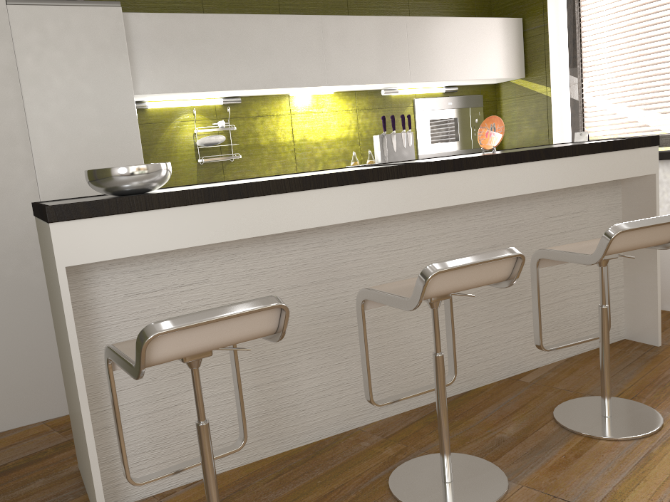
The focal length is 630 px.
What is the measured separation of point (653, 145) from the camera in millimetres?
3283

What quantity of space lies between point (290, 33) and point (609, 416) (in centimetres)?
274

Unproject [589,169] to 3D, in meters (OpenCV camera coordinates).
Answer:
(1.23, -0.39, 3.08)

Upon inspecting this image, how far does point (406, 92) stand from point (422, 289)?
10.1 feet

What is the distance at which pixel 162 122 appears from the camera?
386cm

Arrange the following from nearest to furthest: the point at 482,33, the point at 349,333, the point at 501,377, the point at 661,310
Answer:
the point at 349,333, the point at 501,377, the point at 661,310, the point at 482,33

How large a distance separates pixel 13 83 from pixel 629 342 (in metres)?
3.51

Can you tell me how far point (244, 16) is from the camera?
3.71 m

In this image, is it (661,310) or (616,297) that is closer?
(616,297)

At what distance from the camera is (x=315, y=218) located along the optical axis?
7.80 feet

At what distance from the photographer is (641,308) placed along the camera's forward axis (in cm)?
352

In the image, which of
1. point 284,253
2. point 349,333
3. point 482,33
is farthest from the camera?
point 482,33

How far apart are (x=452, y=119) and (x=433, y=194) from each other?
2458mm

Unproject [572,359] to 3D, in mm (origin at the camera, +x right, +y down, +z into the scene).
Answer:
(1270, 579, 3392)

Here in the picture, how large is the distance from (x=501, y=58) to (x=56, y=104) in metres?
3.10

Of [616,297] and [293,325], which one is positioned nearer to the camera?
[293,325]

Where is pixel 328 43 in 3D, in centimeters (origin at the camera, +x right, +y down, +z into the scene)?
(-4, -130, 399)

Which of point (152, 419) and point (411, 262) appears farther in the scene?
point (411, 262)

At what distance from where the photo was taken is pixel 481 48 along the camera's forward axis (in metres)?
4.58

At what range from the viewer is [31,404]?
319cm

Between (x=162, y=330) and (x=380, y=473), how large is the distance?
1.27 m

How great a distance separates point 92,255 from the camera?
2.00 metres

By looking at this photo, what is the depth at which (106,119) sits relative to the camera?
3.26 meters
